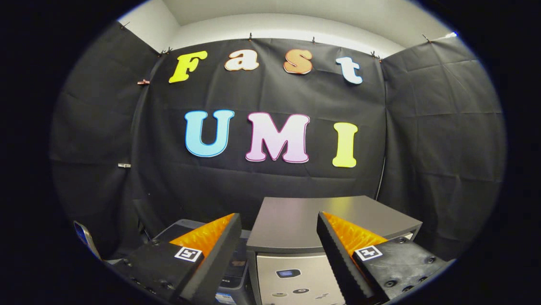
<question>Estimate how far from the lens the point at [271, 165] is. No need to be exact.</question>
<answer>91 cm</answer>
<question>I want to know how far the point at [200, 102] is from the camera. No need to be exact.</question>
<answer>91 cm</answer>
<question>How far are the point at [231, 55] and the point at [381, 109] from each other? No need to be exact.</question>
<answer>118 cm</answer>
